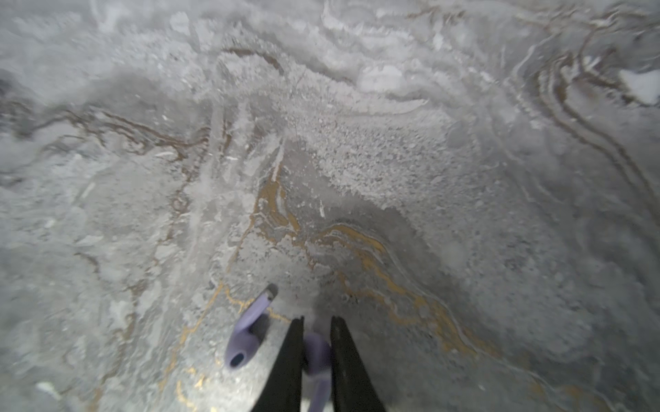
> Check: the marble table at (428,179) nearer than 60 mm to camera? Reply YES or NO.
NO
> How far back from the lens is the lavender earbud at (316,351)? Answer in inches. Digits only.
3.5
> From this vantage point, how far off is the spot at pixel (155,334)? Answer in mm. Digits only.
115
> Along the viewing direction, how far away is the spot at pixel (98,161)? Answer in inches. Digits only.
5.1
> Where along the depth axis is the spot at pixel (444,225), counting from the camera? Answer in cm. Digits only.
11.3
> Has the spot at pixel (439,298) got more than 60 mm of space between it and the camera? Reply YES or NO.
YES
